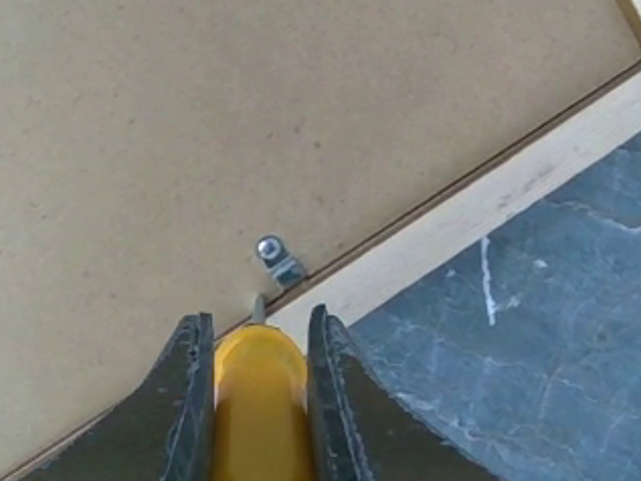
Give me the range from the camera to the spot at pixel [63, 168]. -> 9.3 in.
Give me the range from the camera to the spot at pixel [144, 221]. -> 9.6 in.
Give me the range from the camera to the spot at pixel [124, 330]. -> 9.6 in.
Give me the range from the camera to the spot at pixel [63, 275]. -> 9.4 in.
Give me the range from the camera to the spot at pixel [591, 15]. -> 10.4 in.
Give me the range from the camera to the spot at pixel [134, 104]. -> 9.4 in.
